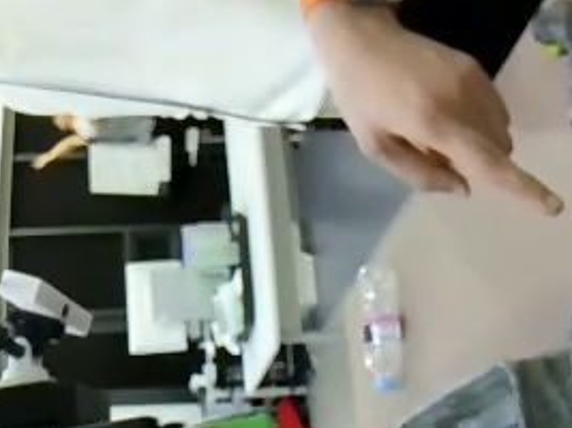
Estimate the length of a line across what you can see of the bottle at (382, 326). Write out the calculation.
Actual size ≈ 17.1 cm
Opposite edges: (378, 265), (387, 391)
Size in the image = √((387 - 378)² + (391 - 265)²) = 126 px
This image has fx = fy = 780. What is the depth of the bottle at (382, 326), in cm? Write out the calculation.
Distance = focal length × actual size / size in the image = 780 × 17.1 / 126 = 105.9 cm
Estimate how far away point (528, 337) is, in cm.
67.9
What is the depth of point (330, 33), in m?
0.464
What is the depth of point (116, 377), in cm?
652.3
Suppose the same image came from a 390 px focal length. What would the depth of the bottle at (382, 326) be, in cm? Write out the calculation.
Distance = focal length × actual size / size in the image = 390 × 17.1 / 126 = 52.9 cm
